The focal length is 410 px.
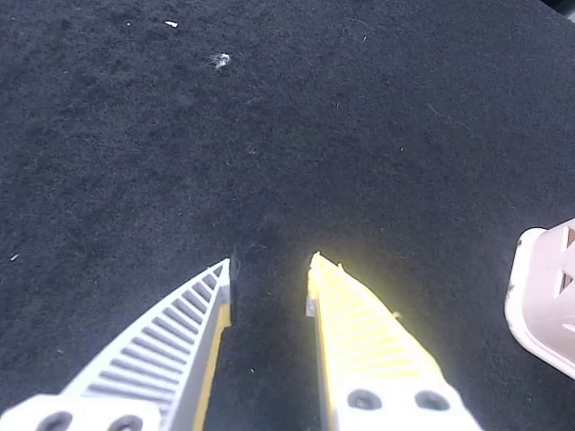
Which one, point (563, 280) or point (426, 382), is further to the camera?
point (563, 280)

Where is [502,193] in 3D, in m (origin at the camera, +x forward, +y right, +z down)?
(0.226, 0.124, -0.009)

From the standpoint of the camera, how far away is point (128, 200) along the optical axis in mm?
168

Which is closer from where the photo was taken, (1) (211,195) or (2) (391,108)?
(1) (211,195)

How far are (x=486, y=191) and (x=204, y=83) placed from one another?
0.524ft

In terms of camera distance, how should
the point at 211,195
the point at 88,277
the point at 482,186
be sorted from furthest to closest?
the point at 482,186 → the point at 211,195 → the point at 88,277

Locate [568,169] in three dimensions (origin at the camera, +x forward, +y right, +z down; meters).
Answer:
(0.249, 0.177, -0.025)

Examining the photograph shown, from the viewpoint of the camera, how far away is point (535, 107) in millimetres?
263

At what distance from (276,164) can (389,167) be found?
61 mm

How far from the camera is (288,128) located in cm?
20.4

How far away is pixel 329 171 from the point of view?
201 mm

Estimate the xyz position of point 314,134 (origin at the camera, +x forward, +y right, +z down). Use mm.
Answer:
(207, 19, -39)

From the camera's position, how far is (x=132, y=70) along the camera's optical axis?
19.1 cm

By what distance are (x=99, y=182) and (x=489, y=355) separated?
186mm

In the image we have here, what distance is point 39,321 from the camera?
5.62 inches

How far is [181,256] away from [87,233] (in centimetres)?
3.7

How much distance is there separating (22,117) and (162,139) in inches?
2.20

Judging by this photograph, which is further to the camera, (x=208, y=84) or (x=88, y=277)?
(x=208, y=84)

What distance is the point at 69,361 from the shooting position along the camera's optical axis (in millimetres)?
141

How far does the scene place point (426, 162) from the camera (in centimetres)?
22.0

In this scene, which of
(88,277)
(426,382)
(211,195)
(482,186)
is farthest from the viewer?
(482,186)

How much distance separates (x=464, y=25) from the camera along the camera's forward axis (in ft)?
0.915

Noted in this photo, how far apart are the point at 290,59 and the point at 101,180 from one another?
0.118m
